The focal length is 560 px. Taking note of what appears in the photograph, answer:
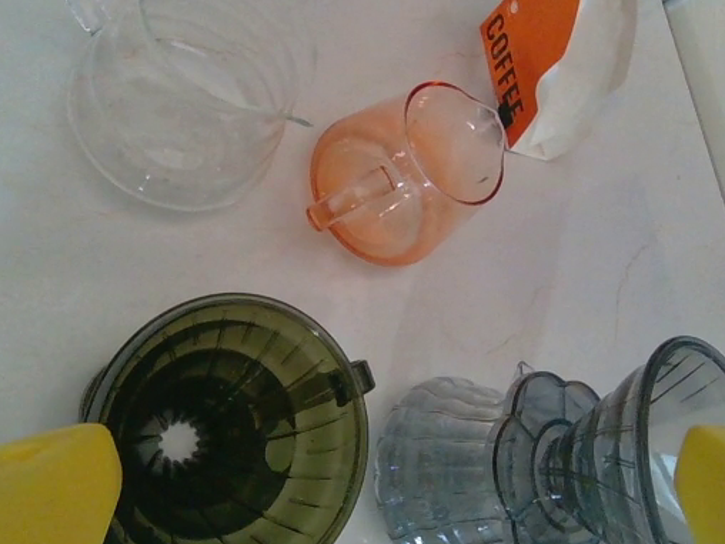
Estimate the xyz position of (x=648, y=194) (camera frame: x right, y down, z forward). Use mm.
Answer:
(312, -84, 593)

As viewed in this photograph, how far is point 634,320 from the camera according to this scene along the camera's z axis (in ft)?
1.67

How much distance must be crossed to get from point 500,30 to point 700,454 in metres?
0.46

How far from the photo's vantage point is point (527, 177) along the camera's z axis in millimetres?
477

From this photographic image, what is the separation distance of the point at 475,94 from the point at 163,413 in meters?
0.35

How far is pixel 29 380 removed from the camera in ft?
0.80

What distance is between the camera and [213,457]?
0.27 metres

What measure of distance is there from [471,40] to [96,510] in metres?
0.48

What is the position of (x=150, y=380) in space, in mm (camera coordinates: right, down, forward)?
(-82, 42, 224)

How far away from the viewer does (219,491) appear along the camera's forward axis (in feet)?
0.81

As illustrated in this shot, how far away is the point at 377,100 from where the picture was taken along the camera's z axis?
0.40 meters

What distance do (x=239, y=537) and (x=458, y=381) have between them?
16.4 centimetres

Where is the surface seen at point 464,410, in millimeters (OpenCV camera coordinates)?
(55, 74, 301)

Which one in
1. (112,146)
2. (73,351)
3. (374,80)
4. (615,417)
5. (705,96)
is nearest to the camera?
(615,417)

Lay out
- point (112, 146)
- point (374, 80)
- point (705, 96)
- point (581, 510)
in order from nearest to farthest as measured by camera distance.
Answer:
point (581, 510) < point (112, 146) < point (374, 80) < point (705, 96)

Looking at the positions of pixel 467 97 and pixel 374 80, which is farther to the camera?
pixel 374 80

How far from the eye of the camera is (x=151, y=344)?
202 mm

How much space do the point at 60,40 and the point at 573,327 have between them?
1.327ft

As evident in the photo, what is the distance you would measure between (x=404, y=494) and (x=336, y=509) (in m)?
0.08

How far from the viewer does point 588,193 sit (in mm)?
526

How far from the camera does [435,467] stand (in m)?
0.28

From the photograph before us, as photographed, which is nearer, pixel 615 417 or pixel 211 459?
pixel 615 417

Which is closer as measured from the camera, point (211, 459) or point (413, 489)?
point (211, 459)
